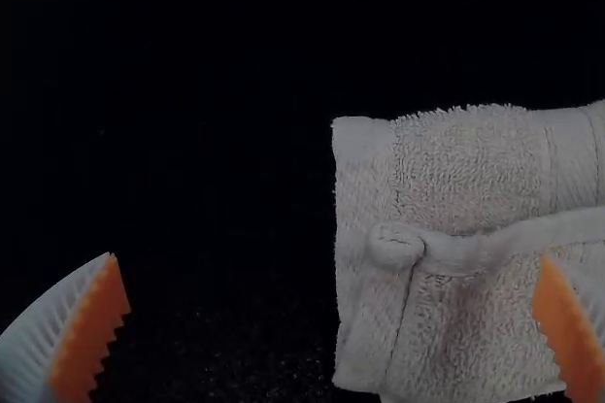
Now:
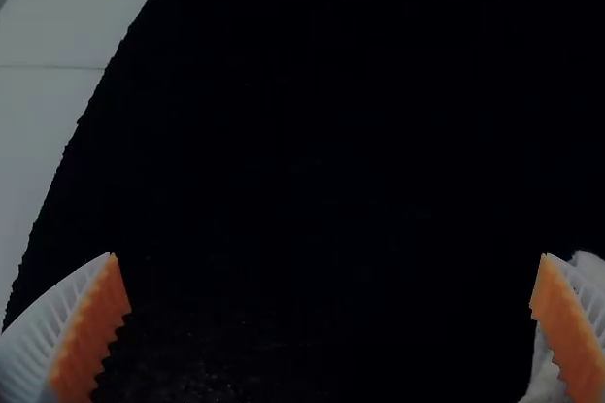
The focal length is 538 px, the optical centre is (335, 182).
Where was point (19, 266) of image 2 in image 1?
out of view
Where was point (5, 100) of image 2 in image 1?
out of view
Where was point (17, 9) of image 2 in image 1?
out of view
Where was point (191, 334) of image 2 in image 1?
hidden
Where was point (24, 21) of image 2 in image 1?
out of view
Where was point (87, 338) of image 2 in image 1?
on the gripper
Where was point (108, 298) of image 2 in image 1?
on the gripper
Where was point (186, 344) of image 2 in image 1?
hidden
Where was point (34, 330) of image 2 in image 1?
on the gripper
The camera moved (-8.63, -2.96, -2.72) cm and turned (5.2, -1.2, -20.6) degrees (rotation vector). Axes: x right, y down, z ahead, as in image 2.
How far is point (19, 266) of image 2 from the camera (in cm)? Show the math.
Match in image 1: out of view, so can't triangulate
Depth ≈ 25.3 cm
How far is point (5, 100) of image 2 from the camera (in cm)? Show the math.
Match in image 1: out of view, so can't triangulate
Depth ≈ 33.7 cm
